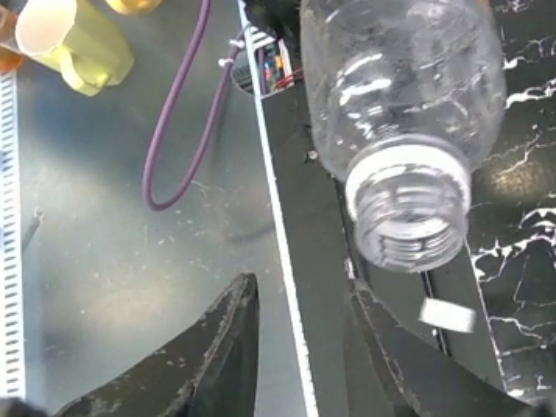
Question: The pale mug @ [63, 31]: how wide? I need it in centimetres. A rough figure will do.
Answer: Approximately 8 cm.

